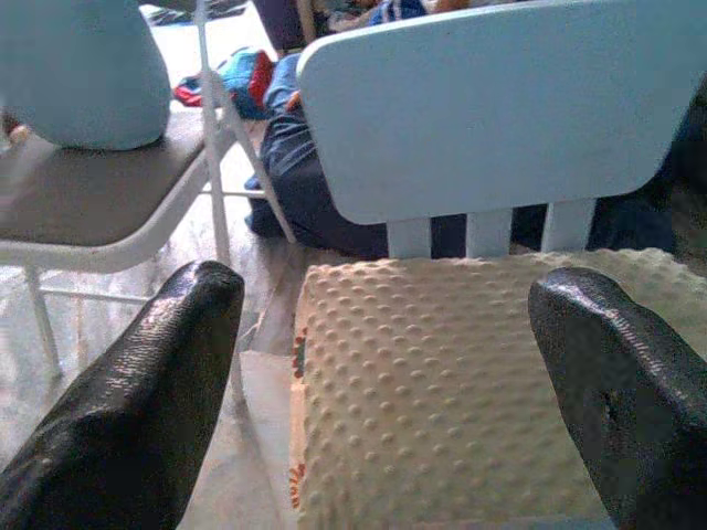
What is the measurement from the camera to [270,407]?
0.85 m

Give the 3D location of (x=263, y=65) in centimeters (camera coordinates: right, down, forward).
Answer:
(-31.5, -67.0, 148.5)

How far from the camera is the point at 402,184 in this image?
45.0cm

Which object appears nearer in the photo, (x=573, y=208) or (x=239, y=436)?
(x=573, y=208)

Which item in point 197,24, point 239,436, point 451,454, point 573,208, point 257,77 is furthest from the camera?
point 257,77

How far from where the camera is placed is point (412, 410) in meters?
0.38

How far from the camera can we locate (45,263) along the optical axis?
586mm

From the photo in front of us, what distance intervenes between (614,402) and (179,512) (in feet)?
0.24

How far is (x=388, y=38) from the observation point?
37.1cm

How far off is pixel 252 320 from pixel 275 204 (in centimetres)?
25.3

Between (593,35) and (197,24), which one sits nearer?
(593,35)

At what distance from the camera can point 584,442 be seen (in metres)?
0.08

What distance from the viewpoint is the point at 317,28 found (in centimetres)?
164.6

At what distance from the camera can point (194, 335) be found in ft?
0.24

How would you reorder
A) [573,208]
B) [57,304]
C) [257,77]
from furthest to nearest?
[257,77] → [57,304] → [573,208]

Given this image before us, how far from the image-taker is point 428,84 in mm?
394

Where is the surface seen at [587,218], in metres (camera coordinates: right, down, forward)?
(0.253, -0.055, 0.497)

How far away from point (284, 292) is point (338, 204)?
0.58 m

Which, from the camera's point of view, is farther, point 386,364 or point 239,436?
point 239,436

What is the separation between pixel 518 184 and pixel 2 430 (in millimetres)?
1012

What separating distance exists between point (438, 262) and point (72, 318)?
2.999 feet

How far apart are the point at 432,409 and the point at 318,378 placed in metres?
0.11

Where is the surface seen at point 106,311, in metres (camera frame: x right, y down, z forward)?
(-0.574, 0.102, 1.021)
